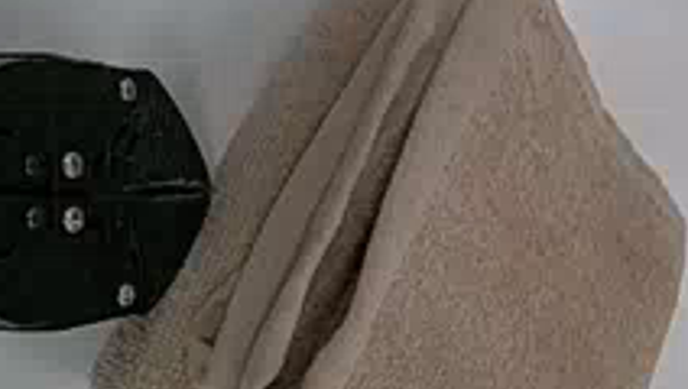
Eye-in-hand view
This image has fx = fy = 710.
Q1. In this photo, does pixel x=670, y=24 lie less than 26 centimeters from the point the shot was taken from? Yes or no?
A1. No.

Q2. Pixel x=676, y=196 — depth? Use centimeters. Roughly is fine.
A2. 35 centimeters.

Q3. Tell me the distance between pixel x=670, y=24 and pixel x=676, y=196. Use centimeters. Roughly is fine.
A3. 9 centimeters.

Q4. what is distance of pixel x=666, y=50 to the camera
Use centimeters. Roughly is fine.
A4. 34 centimeters.

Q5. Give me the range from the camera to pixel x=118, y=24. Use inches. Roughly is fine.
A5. 7 inches.

